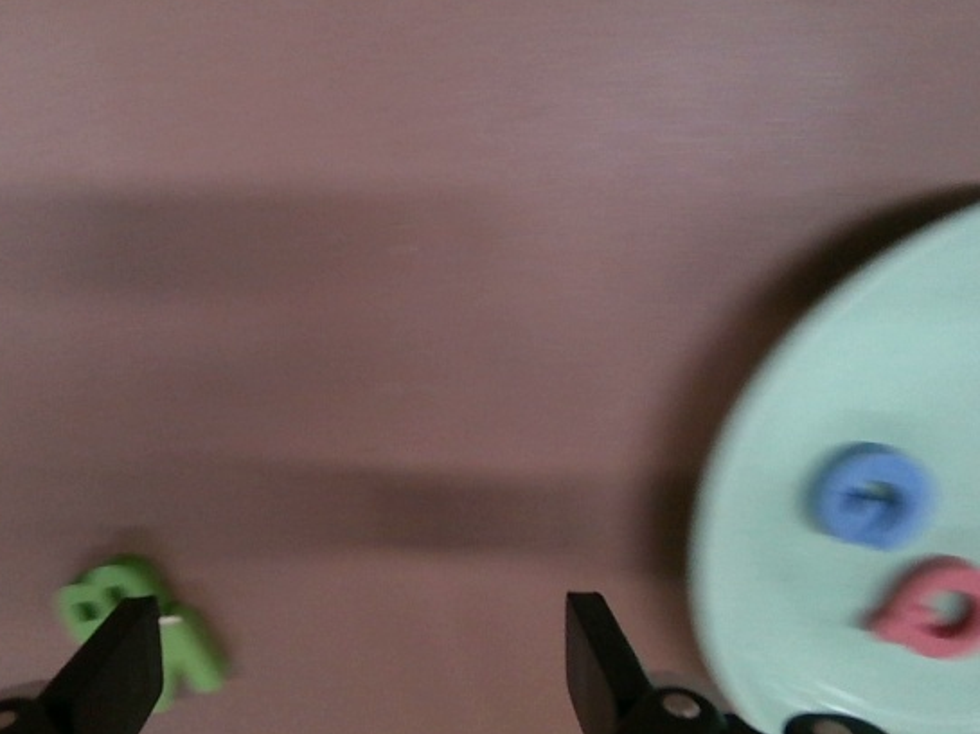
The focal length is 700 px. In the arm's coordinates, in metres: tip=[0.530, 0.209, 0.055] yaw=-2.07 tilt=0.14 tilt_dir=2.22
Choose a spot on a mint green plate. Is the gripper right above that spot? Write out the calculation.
Mint green plate: pixel (878, 367)
Where the gripper would land: (383, 497)
Error right in the picture ≈ 0.145 m
Error up in the picture ≈ 0.044 m
Picture right, in the arm's axes = (cos(yaw), sin(yaw)) = (cos(-2.07), sin(-2.07)) = (-0.479, -0.878)
Picture up, in the arm's axes = (-sin(yaw), cos(yaw)) = (0.878, -0.479)
Move = error right × picture right + error up × picture up = 0.145 × (-0.479, -0.878) + 0.044 × (0.878, -0.479) = (-0.031, -0.148) m
New position = tip + move = (0.530, 0.209) + (-0.031, -0.148) = (0.499, 0.061) m
Distance to move = √((-0.031)² + (-0.148)²) = 0.151 m
Lined up (within 0.02 m)? 0.151 ≥ 0.02, so no
